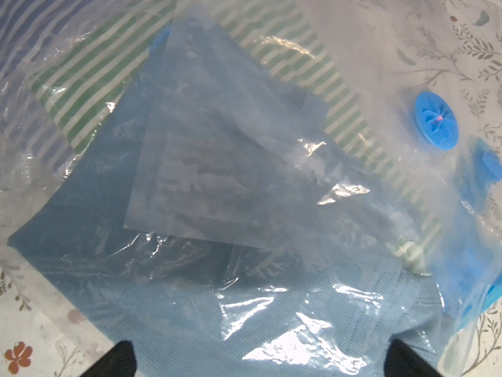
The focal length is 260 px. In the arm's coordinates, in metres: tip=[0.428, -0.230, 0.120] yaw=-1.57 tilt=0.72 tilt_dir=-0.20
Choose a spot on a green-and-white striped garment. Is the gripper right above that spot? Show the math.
Green-and-white striped garment: at (79, 88)
Where the gripper would land: (236, 312)
Error right in the picture ≈ -0.128 m
Error up in the picture ≈ 0.162 m
Picture right, in the arm's axes = (cos(yaw), sin(yaw)) = (cos(-1.57), sin(-1.57)) = (0.001, -1.000)
Picture up, in the arm's axes = (-sin(yaw), cos(yaw)) = (1.000, 0.001)
Move = error right · picture right + error up · picture up = -0.128 · (0.001, -1.000) + 0.162 · (1.000, 0.001) = (0.162, 0.128) m
Target = tip + move = (0.428, -0.230) + (0.162, 0.128) = (0.590, -0.102) m
Length of the move = √(0.162² + 0.128²) = 0.206 m
Lined up (within 0.02 m)? 0.206 ≥ 0.02, so no
